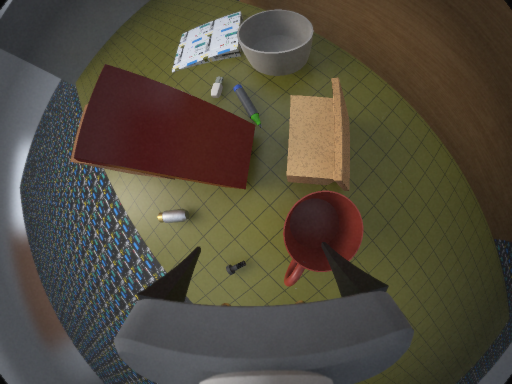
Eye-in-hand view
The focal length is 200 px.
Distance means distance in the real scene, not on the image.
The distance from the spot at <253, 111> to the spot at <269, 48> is 5.7 in.
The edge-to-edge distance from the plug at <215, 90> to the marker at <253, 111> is 0.9 in.
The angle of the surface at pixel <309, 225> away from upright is 90°.
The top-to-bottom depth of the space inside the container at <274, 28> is 2.3 in.
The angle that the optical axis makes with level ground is 79°.
